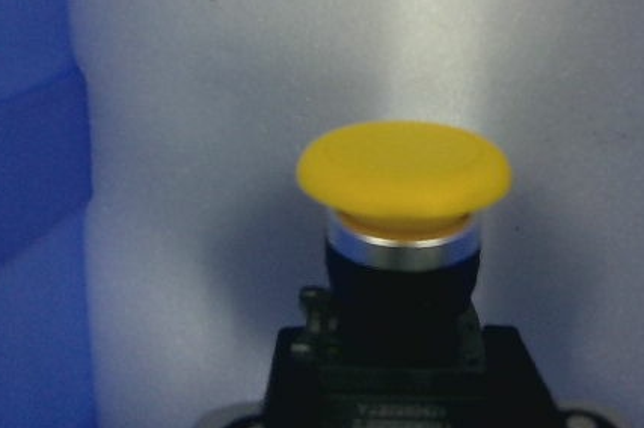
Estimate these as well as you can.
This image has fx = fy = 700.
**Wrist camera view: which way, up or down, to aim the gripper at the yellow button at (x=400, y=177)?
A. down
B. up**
B

